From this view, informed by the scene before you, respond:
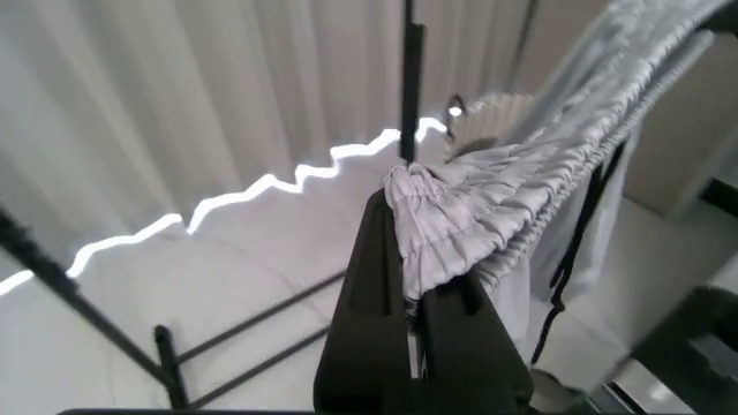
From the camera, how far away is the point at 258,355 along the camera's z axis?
3.416 ft

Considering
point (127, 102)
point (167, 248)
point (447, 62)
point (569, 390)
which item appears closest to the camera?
point (569, 390)

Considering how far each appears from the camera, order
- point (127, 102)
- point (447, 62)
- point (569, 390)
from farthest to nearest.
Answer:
point (447, 62), point (127, 102), point (569, 390)

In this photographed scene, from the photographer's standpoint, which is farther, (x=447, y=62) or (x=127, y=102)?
(x=447, y=62)

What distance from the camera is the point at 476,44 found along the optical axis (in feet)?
5.440

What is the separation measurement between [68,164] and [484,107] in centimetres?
125.6

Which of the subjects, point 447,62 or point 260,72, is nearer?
point 260,72

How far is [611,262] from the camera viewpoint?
3.989 ft

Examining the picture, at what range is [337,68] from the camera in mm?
1403

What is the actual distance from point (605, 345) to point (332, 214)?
0.954m

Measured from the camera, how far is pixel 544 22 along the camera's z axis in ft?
4.858

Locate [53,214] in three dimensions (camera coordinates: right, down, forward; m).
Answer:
(-1.005, 0.015, 1.178)

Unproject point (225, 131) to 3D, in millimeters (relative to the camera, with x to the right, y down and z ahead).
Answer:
(-506, -276, 1318)

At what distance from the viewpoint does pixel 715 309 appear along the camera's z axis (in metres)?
0.524

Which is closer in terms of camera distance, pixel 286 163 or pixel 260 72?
pixel 260 72

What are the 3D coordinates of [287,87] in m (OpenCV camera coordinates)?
(-0.289, -0.440, 1.334)

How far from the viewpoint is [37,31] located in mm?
903

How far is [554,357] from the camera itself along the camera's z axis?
3.305ft

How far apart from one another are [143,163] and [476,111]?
1.067m

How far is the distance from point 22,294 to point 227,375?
77.5 centimetres

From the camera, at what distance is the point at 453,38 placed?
61.69 inches

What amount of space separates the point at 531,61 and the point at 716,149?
722 millimetres

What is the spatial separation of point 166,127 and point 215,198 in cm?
34.0
